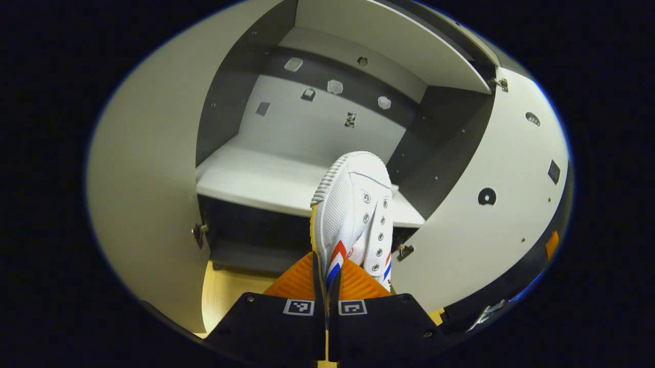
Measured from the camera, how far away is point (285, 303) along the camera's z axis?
0.060 metres

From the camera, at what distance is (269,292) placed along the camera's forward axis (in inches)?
2.93

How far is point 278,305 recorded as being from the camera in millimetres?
57

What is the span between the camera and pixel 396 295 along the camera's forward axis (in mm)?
65

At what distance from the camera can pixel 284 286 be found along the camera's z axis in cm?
8.2
